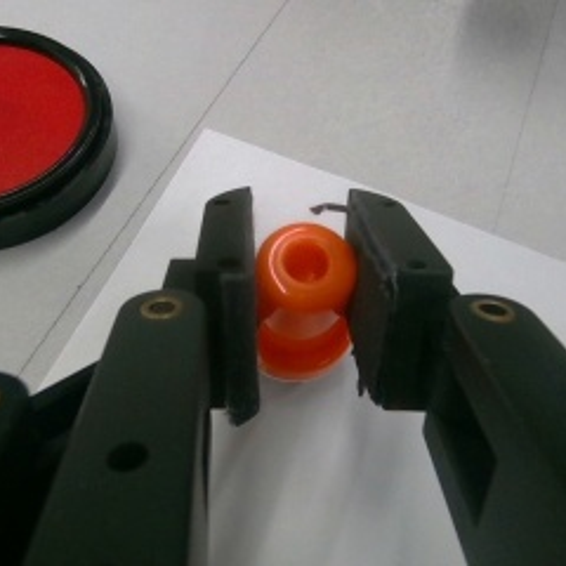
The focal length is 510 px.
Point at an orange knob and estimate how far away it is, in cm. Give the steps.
Pixel: (307, 267)
Edge pixels: (306, 225), (306, 378)
Size in pixels = 378 − 225 = 153 px
True size ≈ 3.0 cm
Depth = focal length × true size ÷ size in pixels = 510 × 3.0 ÷ 153 = 10.0 cm
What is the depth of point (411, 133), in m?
0.160
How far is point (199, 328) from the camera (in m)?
0.068
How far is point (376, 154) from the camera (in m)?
0.154
